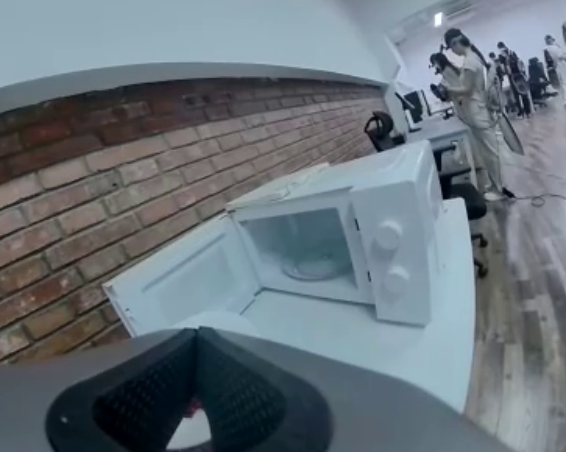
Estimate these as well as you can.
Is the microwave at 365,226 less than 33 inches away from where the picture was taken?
Yes
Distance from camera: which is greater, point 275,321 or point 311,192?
Farther: point 275,321
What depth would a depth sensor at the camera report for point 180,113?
It's about 25.6 inches away.
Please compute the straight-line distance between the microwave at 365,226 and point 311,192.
It comes to 4.9 inches.
